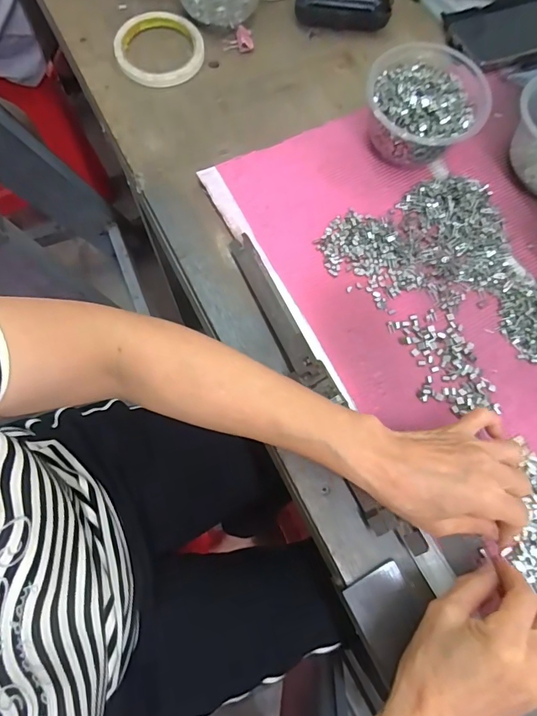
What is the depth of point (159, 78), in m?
0.480
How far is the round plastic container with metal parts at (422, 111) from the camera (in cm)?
43.7
